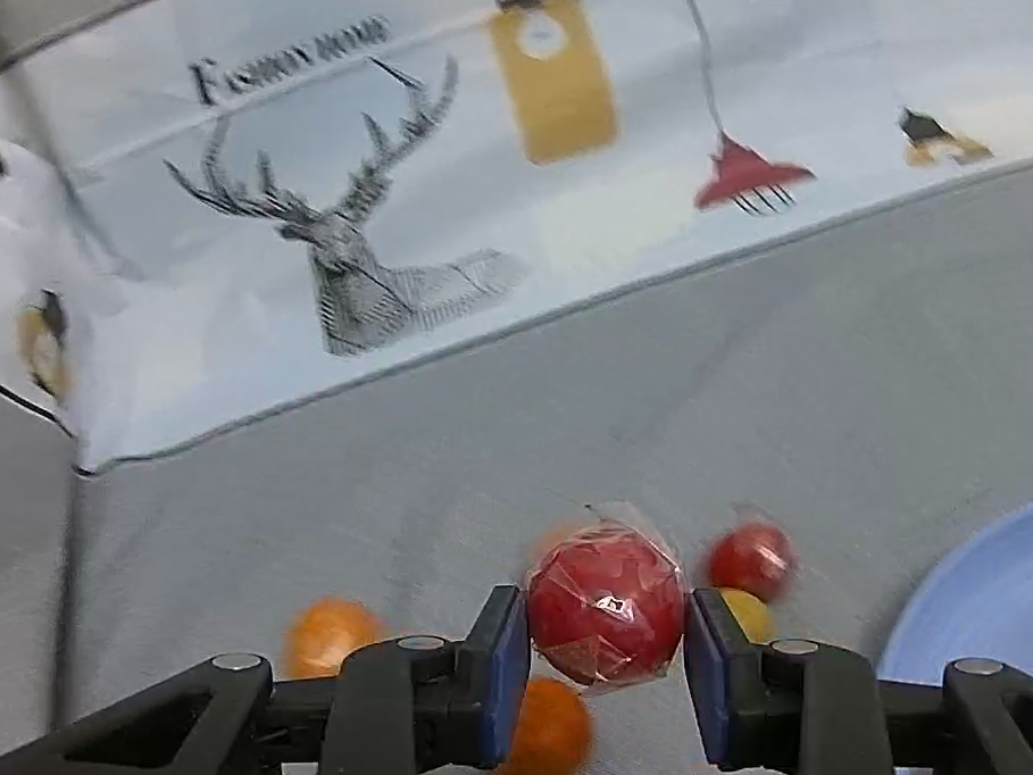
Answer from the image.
Ignore everything else; how wide is the red fruit at <752, 558>?
Answer:
~3.0 cm
The orange fruit at <551, 743> — depth?
Answer:
~25.0 cm
What's the length of the vector from the orange fruit at <551, 743> to the red fruit at <752, 558>?
Answer:
~9.8 cm
